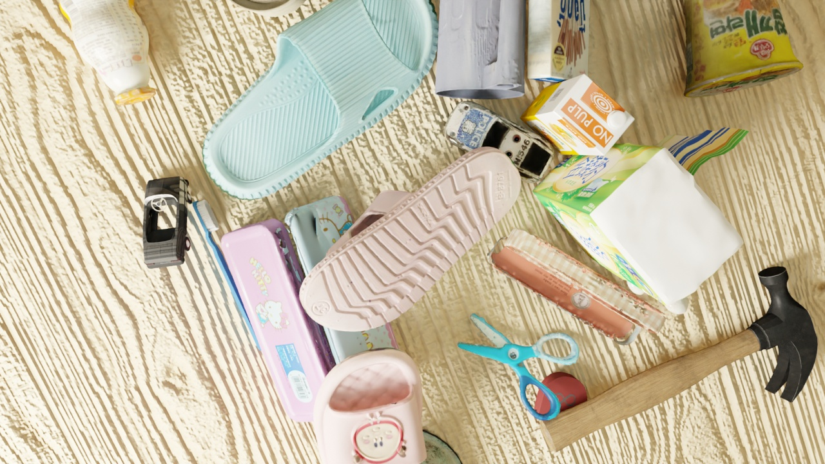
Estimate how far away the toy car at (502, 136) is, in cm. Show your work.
Edge pixels: (449, 117), (551, 167)
Real size parallel to the image plane ≈ 11.3 cm
Apparent size = √((551 − 449)² + (167 − 117)²) = 114 px
Focal length ≈ 590 px
Depth = focal length × real size / apparent size = 590 × 11.3 / 114 = 58.5 cm
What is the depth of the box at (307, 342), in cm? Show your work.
Edge pixels: (243, 228), (311, 421)
Real size parallel to the image plane ≈ 20.5 cm
Apparent size = √((311 − 243)² + (421 − 228)²) = 205 px
Depth = focal length × real size / apparent size = 590 × 20.5 / 205 = 59.0 cm
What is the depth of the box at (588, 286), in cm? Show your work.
Edge pixels: (500, 239), (655, 333)
Real size parallel to the image plane ≈ 18.6 cm
Apparent size = √((655 − 500)² + (333 − 239)²) = 181 px
Depth = focal length × real size / apparent size = 590 × 18.6 / 181 = 60.6 cm
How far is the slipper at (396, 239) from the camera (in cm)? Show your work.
Edge pixels: (319, 324), (496, 148)
Real size parallel to the image plane ≈ 24.1 cm
Apparent size = √((496 − 319)² + (324 − 148)²) = 250 px
Depth = focal length × real size / apparent size = 590 × 24.1 / 250 = 56.9 cm
